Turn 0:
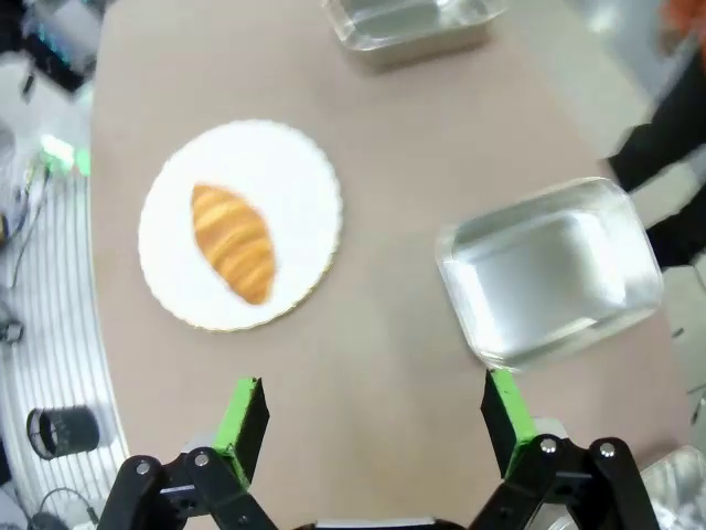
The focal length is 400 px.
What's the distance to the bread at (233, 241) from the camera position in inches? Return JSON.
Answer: {"answer_in": 13.6}
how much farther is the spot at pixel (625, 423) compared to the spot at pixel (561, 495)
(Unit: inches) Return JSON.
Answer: {"answer_in": 8.7}
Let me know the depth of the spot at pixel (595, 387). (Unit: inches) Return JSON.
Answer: {"answer_in": 12.5}
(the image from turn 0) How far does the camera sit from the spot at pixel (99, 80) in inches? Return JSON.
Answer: {"answer_in": 19.4}
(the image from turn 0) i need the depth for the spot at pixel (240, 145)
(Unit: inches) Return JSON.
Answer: {"answer_in": 16.1}
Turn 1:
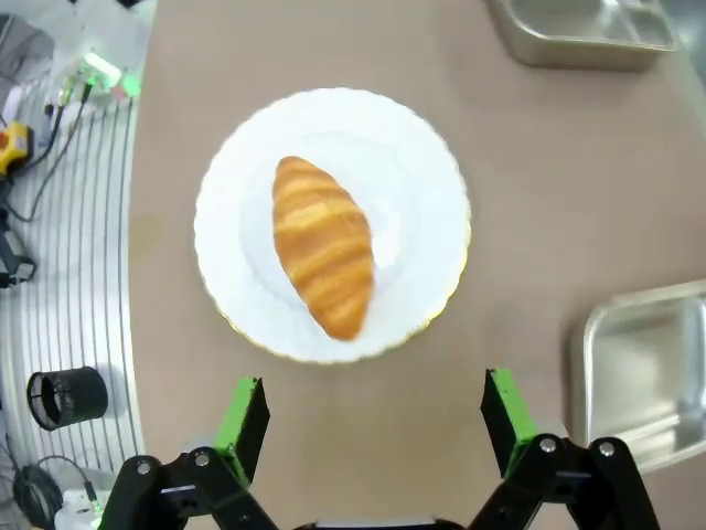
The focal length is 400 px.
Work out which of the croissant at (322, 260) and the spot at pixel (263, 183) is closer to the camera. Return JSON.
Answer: {"answer": "croissant at (322, 260)"}
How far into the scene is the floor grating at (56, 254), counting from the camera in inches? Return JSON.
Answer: {"answer_in": 20.9}
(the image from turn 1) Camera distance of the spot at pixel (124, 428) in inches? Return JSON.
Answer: {"answer_in": 18.6}
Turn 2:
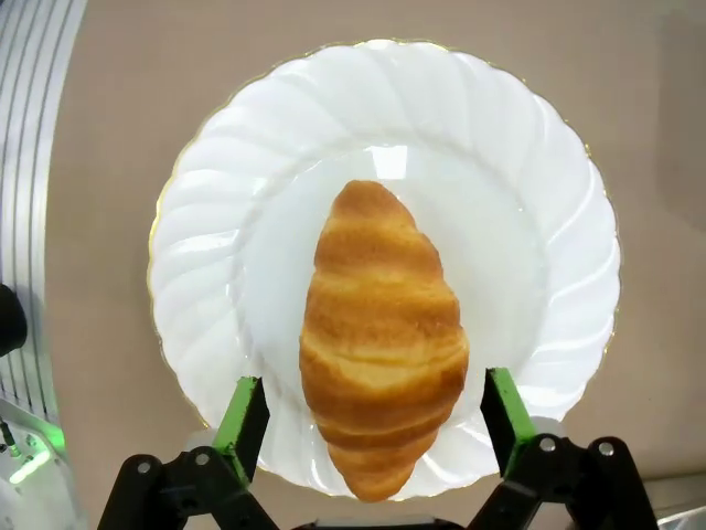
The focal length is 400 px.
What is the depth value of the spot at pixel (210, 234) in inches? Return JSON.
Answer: {"answer_in": 6.7}
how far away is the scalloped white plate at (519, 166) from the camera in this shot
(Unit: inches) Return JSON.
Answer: {"answer_in": 6.2}
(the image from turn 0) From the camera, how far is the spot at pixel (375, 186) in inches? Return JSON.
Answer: {"answer_in": 15.3}
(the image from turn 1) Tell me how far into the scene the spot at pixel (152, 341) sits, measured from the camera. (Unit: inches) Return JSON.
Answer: {"answer_in": 13.1}
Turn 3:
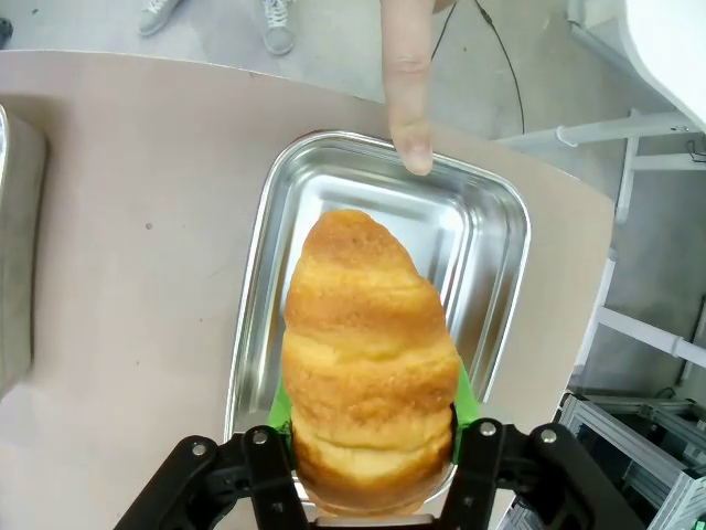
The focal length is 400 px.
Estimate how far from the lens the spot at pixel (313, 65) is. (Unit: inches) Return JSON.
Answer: {"answer_in": 40.7}
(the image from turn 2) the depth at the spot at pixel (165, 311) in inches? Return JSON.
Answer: {"answer_in": 6.8}
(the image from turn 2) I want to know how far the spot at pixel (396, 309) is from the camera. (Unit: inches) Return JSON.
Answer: {"answer_in": 5.5}
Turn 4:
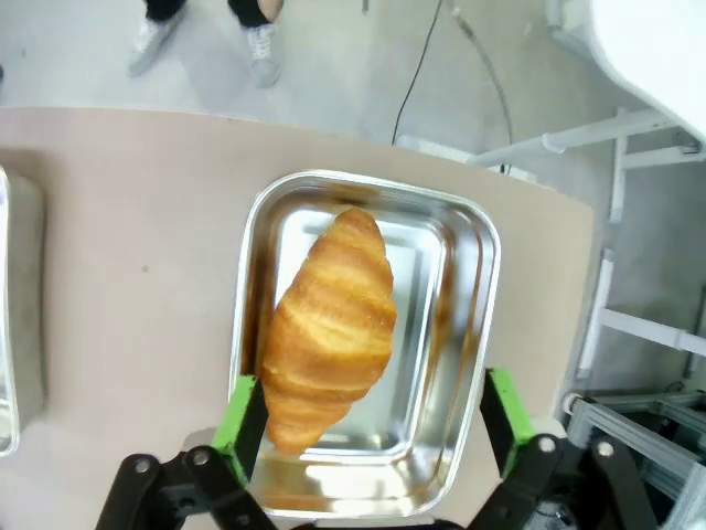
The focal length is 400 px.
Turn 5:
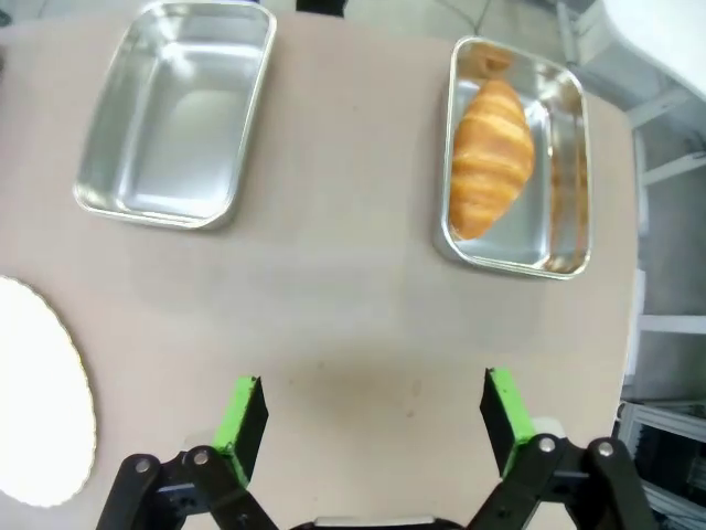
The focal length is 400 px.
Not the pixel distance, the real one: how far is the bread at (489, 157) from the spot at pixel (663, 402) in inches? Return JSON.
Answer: {"answer_in": 65.7}
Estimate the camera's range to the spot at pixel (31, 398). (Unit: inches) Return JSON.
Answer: {"answer_in": 10.4}
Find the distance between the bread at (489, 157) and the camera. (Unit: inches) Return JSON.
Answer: {"answer_in": 10.9}
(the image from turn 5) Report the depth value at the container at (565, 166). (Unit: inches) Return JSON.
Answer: {"answer_in": 12.0}
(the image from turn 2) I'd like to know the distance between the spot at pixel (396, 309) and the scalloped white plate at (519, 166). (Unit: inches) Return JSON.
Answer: {"answer_in": 3.3}
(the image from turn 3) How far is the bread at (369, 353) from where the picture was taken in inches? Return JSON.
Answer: {"answer_in": 4.1}
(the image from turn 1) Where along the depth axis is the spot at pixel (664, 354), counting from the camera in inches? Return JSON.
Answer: {"answer_in": 10.4}
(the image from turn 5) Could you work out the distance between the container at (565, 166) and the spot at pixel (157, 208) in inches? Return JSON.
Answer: {"answer_in": 13.7}
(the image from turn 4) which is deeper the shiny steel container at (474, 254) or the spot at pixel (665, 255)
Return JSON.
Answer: {"answer": "spot at pixel (665, 255)"}
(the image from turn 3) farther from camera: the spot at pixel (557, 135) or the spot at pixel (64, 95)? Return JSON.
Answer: {"answer": "spot at pixel (557, 135)"}
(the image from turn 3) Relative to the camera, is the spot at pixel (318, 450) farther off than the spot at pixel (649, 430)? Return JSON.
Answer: {"answer": false}
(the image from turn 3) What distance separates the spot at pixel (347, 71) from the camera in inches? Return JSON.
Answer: {"answer_in": 41.3}
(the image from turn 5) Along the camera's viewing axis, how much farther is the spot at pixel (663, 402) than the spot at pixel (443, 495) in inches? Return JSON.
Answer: {"answer_in": 37.0}
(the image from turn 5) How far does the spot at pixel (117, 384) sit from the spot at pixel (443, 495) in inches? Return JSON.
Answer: {"answer_in": 11.5}
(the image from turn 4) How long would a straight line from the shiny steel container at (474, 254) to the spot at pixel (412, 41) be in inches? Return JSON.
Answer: {"answer_in": 45.7}
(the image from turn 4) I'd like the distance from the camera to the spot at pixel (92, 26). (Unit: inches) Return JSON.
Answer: {"answer_in": 36.9}
